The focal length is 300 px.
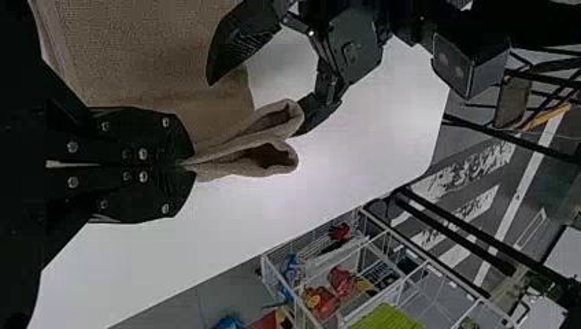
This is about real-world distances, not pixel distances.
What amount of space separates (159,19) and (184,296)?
1564 mm

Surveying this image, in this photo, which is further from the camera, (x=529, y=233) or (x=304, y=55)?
(x=529, y=233)

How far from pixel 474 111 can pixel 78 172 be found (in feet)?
9.827

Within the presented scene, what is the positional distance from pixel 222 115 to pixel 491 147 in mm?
3539

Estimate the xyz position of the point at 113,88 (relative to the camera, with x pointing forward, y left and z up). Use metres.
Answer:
(0.285, 0.176, 0.072)

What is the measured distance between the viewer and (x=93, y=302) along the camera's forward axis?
373 millimetres

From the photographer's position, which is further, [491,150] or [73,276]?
[491,150]

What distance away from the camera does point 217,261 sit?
0.466 m

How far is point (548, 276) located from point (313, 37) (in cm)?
188.0

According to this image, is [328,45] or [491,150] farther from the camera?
[491,150]

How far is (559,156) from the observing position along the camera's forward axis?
1.352m

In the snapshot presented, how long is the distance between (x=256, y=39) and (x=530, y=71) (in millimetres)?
2205

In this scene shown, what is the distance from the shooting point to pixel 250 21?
8.95 inches

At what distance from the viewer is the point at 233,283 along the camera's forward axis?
1701 mm

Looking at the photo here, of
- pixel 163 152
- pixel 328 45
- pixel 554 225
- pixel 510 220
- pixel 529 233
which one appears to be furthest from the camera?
pixel 554 225

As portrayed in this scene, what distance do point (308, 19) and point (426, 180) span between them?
262.8 centimetres

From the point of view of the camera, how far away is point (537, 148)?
140.9 cm

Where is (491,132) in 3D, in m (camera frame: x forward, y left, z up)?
(1.543, -1.026, 0.162)

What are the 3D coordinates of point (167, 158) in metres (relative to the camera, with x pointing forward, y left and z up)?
(0.173, 0.074, 0.003)

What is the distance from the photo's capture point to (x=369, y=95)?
20.18 inches

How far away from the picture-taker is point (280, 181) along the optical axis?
475mm

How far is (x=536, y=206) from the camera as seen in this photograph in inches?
224.64

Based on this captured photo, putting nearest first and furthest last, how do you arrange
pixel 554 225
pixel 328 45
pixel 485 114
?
pixel 328 45, pixel 485 114, pixel 554 225
